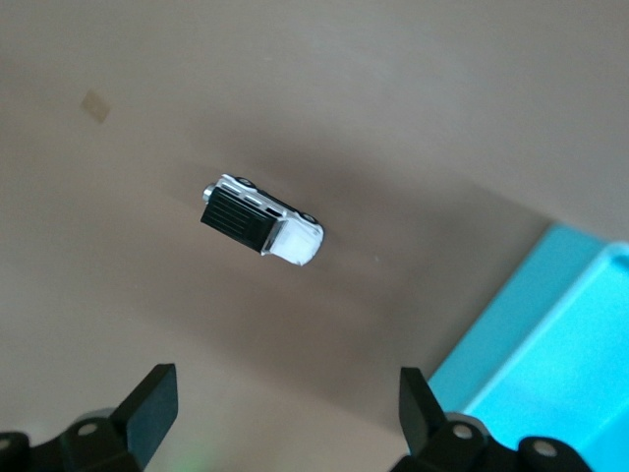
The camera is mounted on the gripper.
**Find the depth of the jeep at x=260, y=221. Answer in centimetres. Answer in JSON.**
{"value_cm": 36.5}

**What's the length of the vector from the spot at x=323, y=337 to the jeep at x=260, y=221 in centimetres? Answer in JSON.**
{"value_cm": 18.5}

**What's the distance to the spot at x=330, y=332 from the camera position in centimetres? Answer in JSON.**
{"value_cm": 46.8}

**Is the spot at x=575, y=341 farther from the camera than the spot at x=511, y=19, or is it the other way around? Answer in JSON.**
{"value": "spot at x=575, y=341"}

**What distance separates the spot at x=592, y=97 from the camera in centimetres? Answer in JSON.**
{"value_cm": 36.0}

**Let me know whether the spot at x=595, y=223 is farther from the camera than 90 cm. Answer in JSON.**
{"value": false}

